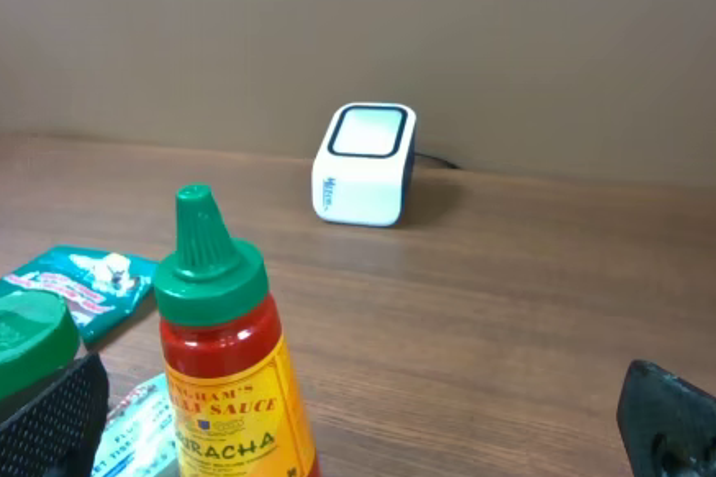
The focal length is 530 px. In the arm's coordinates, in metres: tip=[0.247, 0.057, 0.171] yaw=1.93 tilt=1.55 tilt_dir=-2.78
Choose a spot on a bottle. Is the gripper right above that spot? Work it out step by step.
Bottle: pixel (243, 427)
Spot straight below the gripper: below the image
Offset right in the image ~ -0.049 m
Offset up in the image ~ 0.068 m
Image right, in the arm's axes = (cos(yaw), sin(yaw)) = (cos(1.93), sin(1.93)) = (-0.352, 0.936)
Image up, in the arm's axes = (-sin(yaw), cos(yaw)) = (-0.936, -0.352)
Move = offset right * image right + offset up * image up = -0.049 * (-0.352, 0.936) + 0.068 * (-0.936, -0.352) = (-0.046, -0.070) m
New position = tip + move = (0.247, 0.057) + (-0.046, -0.070) = (0.201, -0.013) m
Length of the move = sqrt((-0.046)**2 + (-0.070)**2) = 0.084 m
Lined up (within 0.02 m)? 0.084 >= 0.02, so no
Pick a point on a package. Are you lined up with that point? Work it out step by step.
Package: pixel (136, 445)
Spot straight below the gripper: below the image
Offset right in the image ~ -0.120 m
Offset up in the image ~ 0.108 m
Image right, in the arm's axes = (cos(yaw), sin(yaw)) = (cos(1.93), sin(1.93)) = (-0.352, 0.936)
Image up, in the arm's axes = (-sin(yaw), cos(yaw)) = (-0.936, -0.352)
Move = offset right * image right + offset up * image up = -0.120 * (-0.352, 0.936) + 0.108 * (-0.936, -0.352) = (-0.059, -0.150) m
New position = tip + move = (0.247, 0.057) + (-0.059, -0.150) = (0.188, -0.093) m
Length of the move = sqrt((-0.059)**2 + (-0.150)**2) = 0.161 m
Lined up (within 0.02 m)? 0.161 >= 0.02, so no
